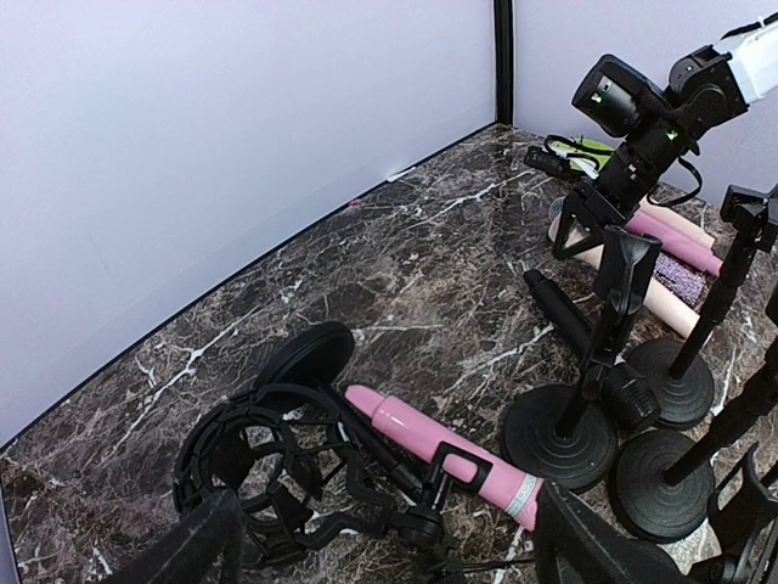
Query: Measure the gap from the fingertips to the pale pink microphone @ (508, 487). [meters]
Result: It's 0.234 meters.
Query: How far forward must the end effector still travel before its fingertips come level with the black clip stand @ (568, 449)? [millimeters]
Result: I'd say 174 millimeters.
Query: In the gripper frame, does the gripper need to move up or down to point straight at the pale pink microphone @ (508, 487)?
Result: Shift down.
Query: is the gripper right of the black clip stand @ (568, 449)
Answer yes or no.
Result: no
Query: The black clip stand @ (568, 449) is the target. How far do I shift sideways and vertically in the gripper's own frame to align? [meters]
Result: You'd move 0.160 meters to the right and 0.165 meters down.
